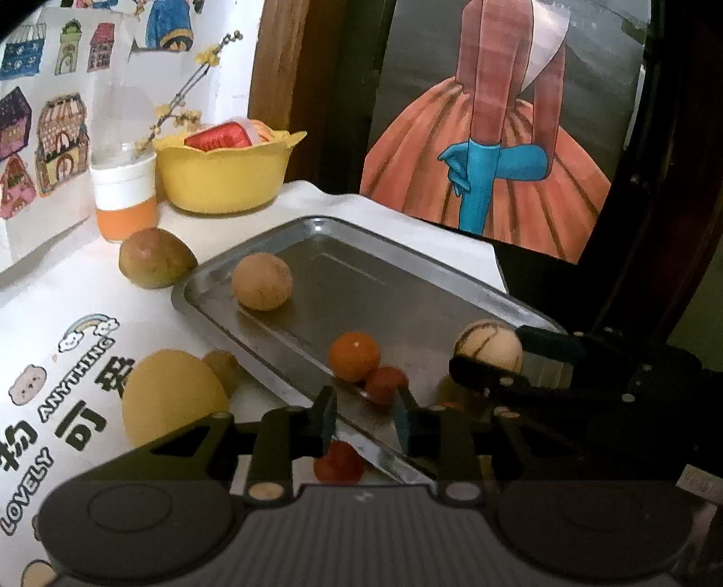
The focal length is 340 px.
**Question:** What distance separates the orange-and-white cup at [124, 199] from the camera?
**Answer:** Looks like 28.2 centimeters.

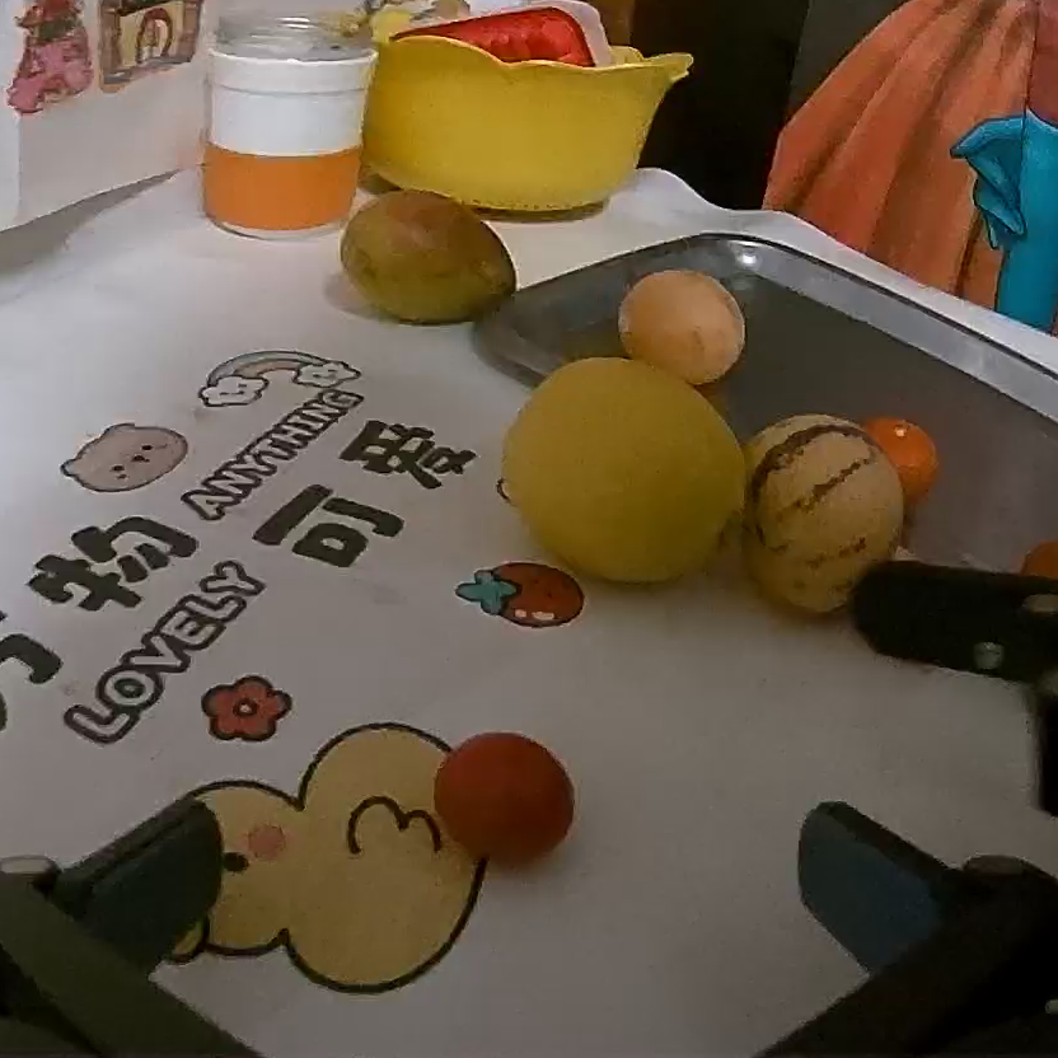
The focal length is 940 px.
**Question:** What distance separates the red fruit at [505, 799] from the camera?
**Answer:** Looks like 16.7 centimeters.

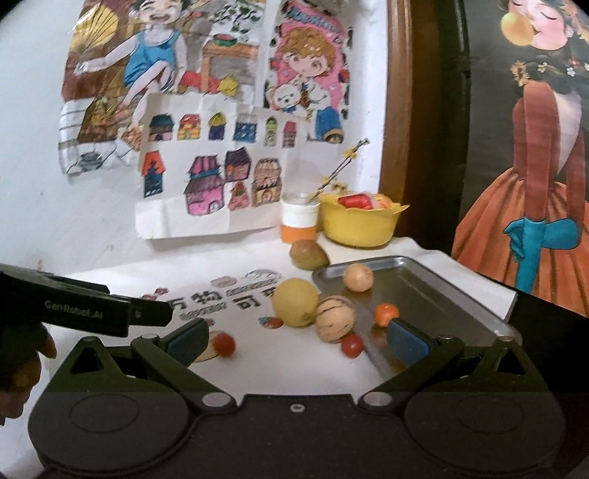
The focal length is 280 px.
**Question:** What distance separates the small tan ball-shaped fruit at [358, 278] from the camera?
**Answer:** Looks like 40.8 centimeters.

